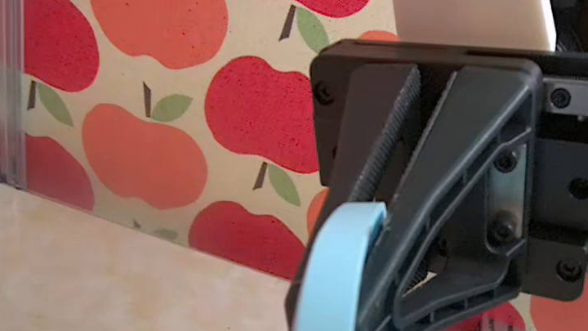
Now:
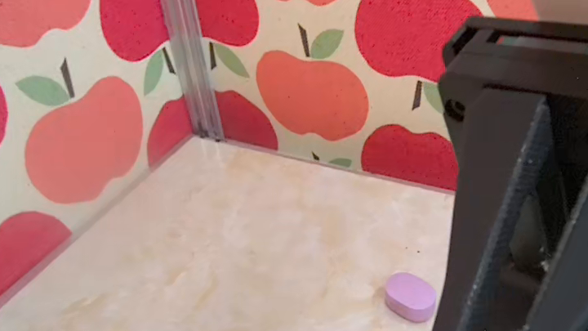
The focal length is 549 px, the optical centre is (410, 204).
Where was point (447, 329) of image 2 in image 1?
moved
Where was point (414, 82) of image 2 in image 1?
[259, 163]
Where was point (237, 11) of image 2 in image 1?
[74, 54]
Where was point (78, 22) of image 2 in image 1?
out of view
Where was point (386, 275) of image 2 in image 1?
out of view
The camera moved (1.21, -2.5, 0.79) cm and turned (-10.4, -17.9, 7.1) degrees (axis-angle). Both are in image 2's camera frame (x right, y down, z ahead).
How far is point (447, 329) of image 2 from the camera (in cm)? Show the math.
Match in image 1: it moved, so can't triangulate
Depth by eye ≈ 11.7 cm
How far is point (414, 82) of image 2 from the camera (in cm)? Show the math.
Match in image 1: (259, 163)
Lens distortion: small, but non-square pixels can throw off triangulation
Depth by eye ≈ 76.5 cm
